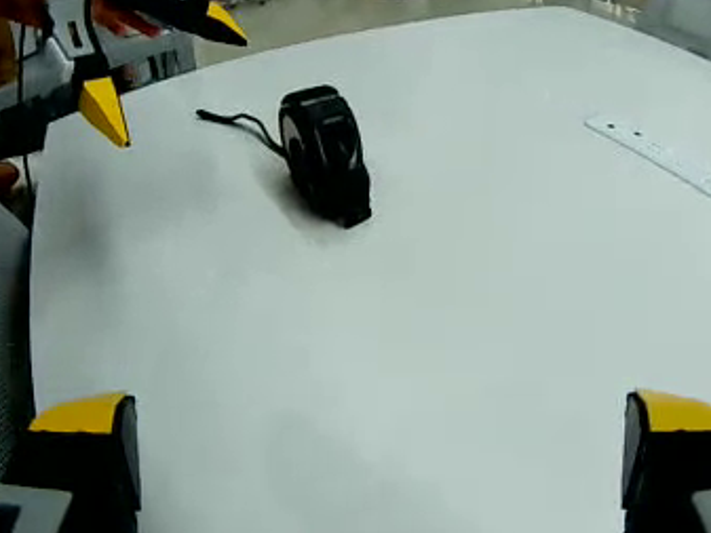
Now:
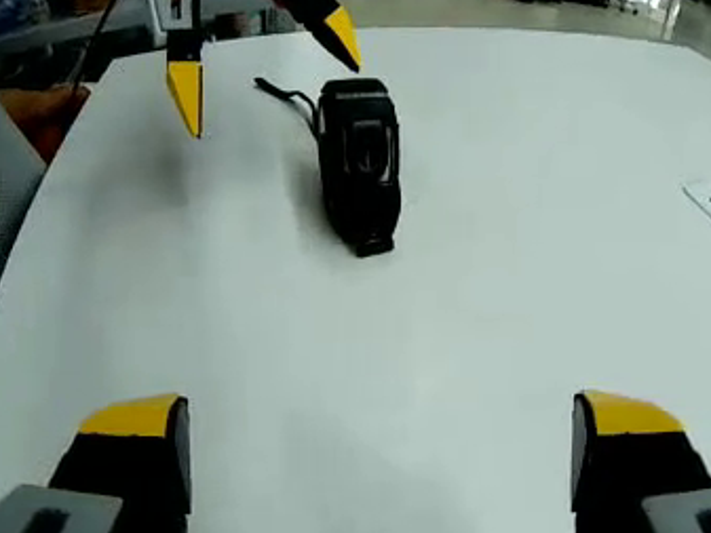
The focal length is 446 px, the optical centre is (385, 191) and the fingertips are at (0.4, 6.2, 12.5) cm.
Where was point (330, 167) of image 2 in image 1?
[301, 166]
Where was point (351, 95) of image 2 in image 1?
[312, 101]
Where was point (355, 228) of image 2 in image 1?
[339, 207]
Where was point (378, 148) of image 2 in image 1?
[348, 137]
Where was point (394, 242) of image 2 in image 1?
[371, 209]
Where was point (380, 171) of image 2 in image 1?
[350, 156]
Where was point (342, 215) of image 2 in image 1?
[324, 200]
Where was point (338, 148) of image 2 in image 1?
[312, 145]
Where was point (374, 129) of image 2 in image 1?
[340, 123]
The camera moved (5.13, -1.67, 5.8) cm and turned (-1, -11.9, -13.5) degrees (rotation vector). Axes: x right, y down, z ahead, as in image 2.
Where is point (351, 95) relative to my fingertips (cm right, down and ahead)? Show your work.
Same point in image 1: (312, 101)
Lens distortion: small
Corrected for the turn = (312, 101) rotated by (1, 11.9, 13.5) degrees = (428, 90)
Shift in x = 428 - 351 = 77 px
Pixels from centre = 428 - 385 = 43 px
Depth = (focal length · move right - pixels from centre · move ahead) / shift = (446 · 5.13 - 43 · 5.8) / 77 = (2287.98 - 249.4) / 77 = 2038.58 / 77 = 26.5 cm
Right of the camera = (x - centre x) · depth / focal length = (351 - 385) · 26.5 / 446 = -2.0 cm
Down from the camera = (y - centre y) · depth / focal length = (95 - 191) · 26.5 / 446 = -5.7 cm
From the fingertips = (right, down, depth) - fingertips = (-2.0, -5.7, 26.5) - (0.4, 6.2, 12.5) = (-2.4, -11.9, 14.0) cm
Is that point where the fingertips would close? no
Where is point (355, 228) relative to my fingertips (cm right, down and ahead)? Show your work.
Same point in image 1: (339, 207)
Lens distortion: small
Corrected for the turn = (339, 207) rotated by (1, 11.9, 13.5) degrees = (430, 199)
Shift in x = 430 - 355 = 75 px
Pixels from centre = 430 - 385 = 45 px
Depth = (focal length · move right - pixels from centre · move ahead) / shift = (446 · 5.13 - 45 · 5.8) / 75 = (2287.98 - 261) / 75 = 2026.98 / 75 = 27.0 cm
Right of the camera = (x - centre x) · depth / focal length = (355 - 385) · 27.0 / 446 = -1.8 cm
Down from the camera = (y - centre y) · depth / focal length = (228 - 191) · 27.0 / 446 = 2.2 cm
From the fingertips = (right, down, depth) - fingertips = (-1.8, 2.2, 27.0) - (0.4, 6.2, 12.5) = (-2.2, -4.0, 14.5) cm
Is that point where the fingertips would close? no
